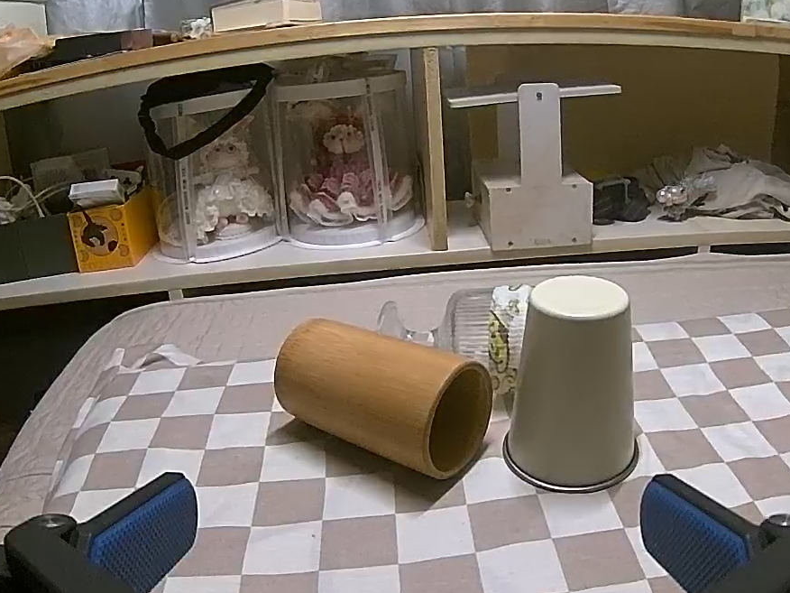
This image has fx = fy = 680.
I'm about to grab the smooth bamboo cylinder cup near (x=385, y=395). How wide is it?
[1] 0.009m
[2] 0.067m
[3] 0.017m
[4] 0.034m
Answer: 2
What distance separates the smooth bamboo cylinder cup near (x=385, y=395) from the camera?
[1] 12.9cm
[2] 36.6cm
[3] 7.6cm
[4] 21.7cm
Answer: 2
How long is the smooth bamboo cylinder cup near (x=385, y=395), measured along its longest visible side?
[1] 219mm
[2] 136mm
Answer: 2
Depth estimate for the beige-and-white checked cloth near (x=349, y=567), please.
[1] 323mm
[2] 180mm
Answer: 1
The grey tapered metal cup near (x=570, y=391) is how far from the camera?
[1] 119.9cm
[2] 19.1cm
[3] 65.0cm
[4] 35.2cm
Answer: 4
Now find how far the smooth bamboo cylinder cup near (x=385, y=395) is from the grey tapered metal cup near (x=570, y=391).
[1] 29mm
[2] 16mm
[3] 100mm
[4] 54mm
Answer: 3
